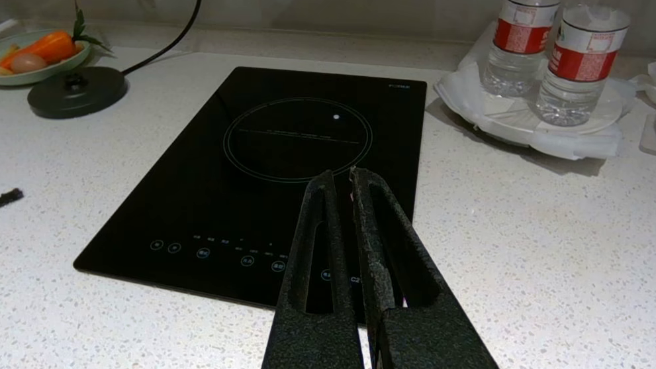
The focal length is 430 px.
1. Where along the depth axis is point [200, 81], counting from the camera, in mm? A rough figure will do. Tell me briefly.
Roughly 686 mm from the viewpoint.
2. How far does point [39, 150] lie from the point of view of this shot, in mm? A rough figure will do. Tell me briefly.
Looks like 559 mm.
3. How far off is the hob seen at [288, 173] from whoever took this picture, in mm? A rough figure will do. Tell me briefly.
502 mm from the camera.
